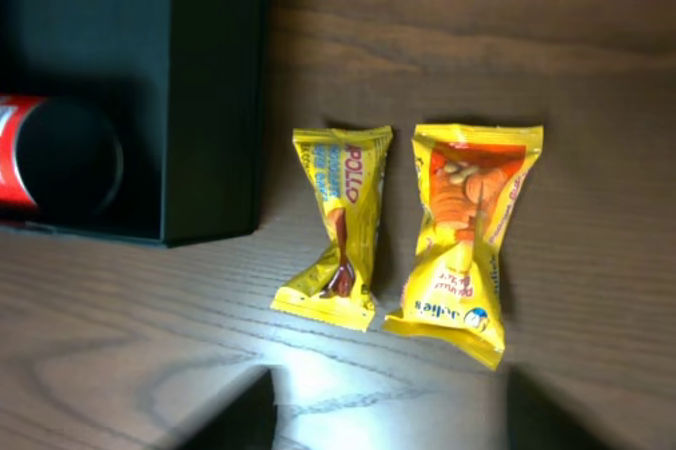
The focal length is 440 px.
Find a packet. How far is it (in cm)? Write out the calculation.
Position in the image: (476, 160)
Opposite edges: (441, 339), (480, 127)
Apparent size = √((480 - 441)² + (339 - 127)²) = 216 px
True size ≈ 11.0 cm
Distance from the camera = focal length × true size / apparent size = 440 × 11.0 / 216 = 22.4 cm
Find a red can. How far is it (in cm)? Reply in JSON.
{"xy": [43, 167], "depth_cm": 22.6}
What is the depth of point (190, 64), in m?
0.19
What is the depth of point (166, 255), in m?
0.28
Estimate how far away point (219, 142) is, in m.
0.22
